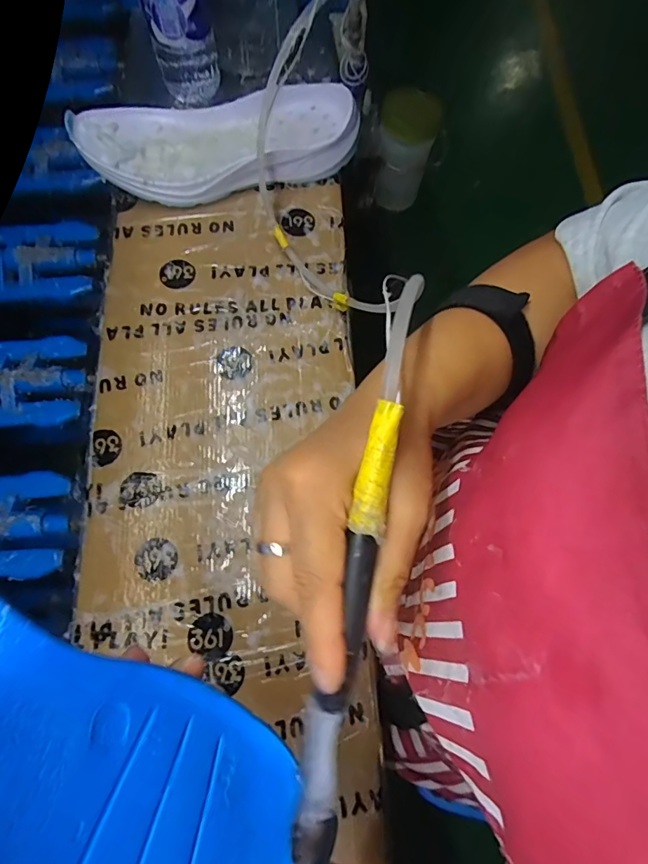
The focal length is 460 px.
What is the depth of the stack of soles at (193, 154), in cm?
46.6
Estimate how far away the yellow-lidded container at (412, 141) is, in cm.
63.3
